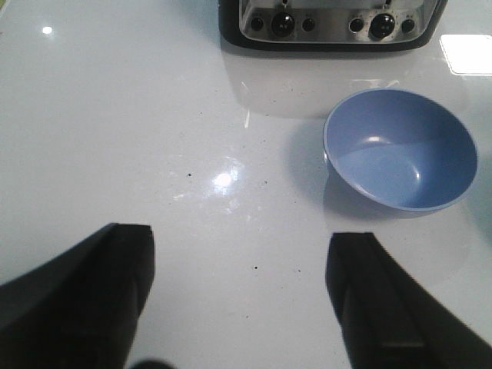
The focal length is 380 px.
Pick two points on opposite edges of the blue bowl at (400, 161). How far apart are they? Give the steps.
True size: about 13.2 cm
Edges: (332, 111), (469, 187)
Size in the image = sqrt((469 - 332)^2 + (187 - 111)^2) = 157 px
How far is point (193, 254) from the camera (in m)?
0.337
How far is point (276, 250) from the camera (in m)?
0.340
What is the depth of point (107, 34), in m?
0.504
